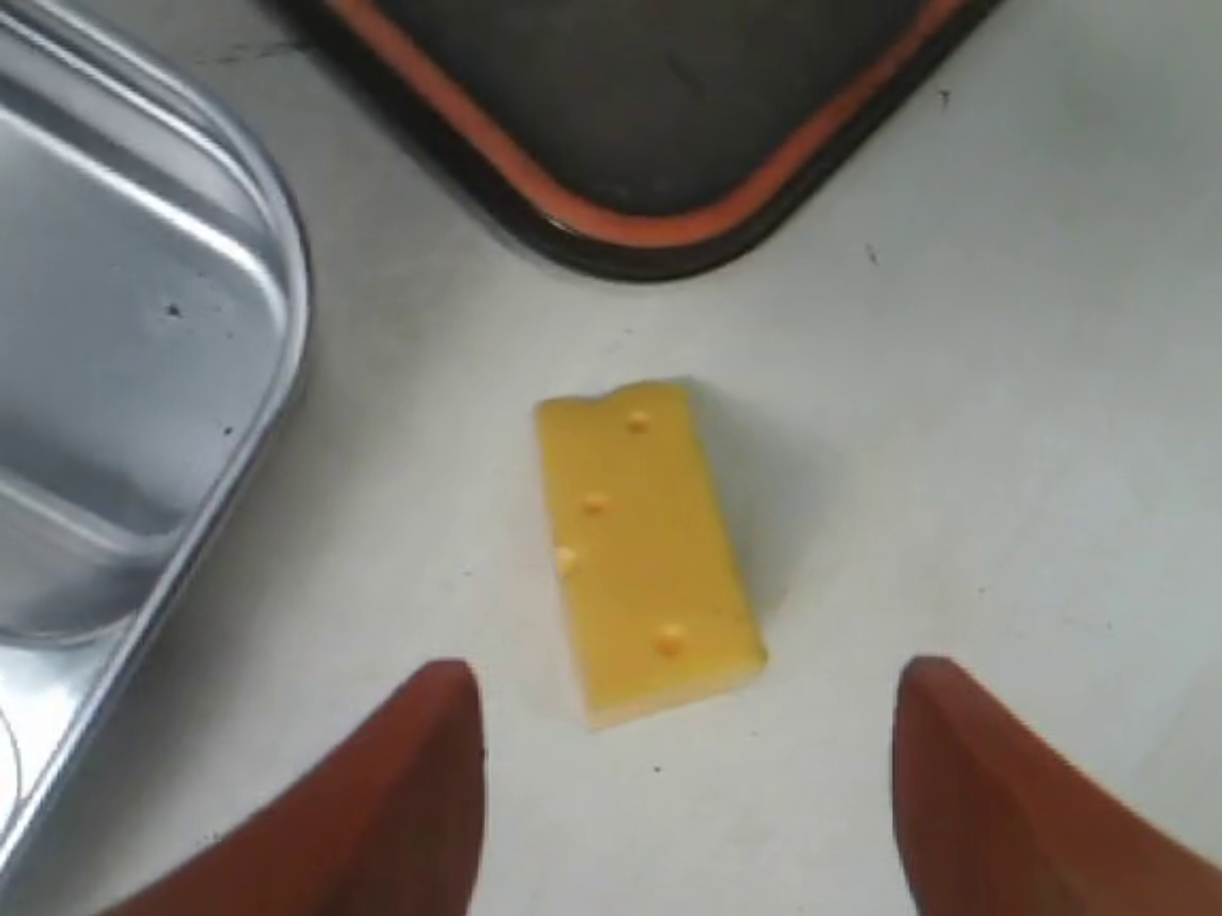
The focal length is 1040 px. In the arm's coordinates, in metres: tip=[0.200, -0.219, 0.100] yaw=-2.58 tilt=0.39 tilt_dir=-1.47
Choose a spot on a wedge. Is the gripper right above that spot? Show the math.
Wedge: pixel (645, 549)
Going straight down, the gripper lands at: (622, 642)
Error right in the image ≈ 0.005 m
Error up in the image ≈ 0.014 m
Image right, in the arm's axes = (cos(yaw), sin(yaw)) = (cos(-2.58), sin(-2.58)) = (-0.846, -0.533)
Image up, in the arm's axes = (-sin(yaw), cos(yaw)) = (0.533, -0.846)
Move = error right · image right + error up · image up = 0.005 · (-0.846, -0.533) + 0.014 · (0.533, -0.846) = (0.003, -0.015) m
Target = tip + move = (0.200, -0.219) + (0.003, -0.015) = (0.203, -0.234) m
Distance to move = √(0.003² + (-0.015)²) = 0.015 m
Lined up (within 0.02 m)? 0.015 < 0.02, so yes
